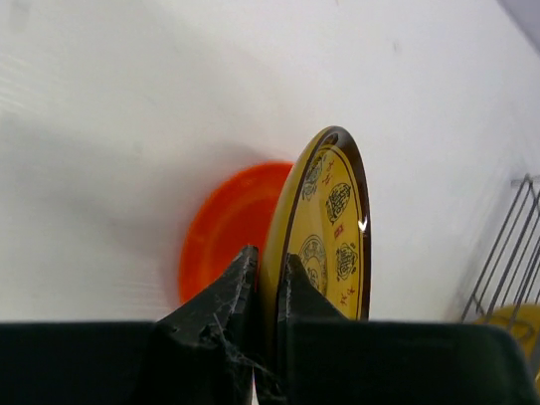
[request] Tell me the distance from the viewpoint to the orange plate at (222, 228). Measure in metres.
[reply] roughly 0.26 metres
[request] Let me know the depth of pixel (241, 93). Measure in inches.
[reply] roughly 11 inches
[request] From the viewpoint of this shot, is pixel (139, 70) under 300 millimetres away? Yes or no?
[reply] yes
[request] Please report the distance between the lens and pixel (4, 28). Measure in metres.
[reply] roughly 0.20 metres
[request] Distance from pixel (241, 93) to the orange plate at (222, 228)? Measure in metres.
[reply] roughly 0.09 metres
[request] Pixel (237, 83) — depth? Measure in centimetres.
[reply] roughly 27 centimetres
